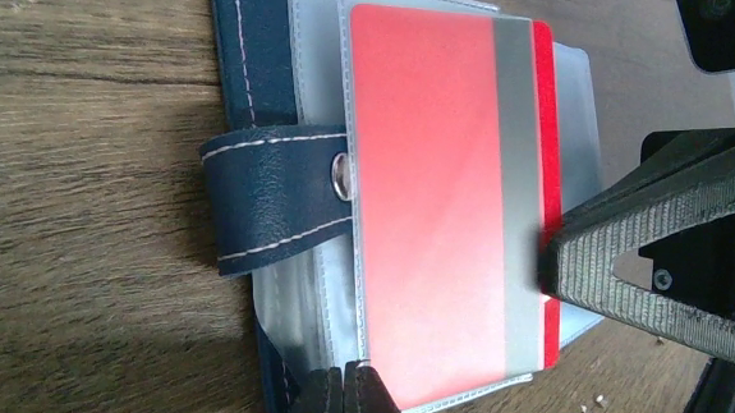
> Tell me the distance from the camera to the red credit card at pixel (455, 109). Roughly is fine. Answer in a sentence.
Measured from the camera, the red credit card at pixel (455, 109) is 0.11 metres away.
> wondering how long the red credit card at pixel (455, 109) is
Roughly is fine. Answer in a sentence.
Lengthwise, the red credit card at pixel (455, 109) comes in at around 0.08 metres.
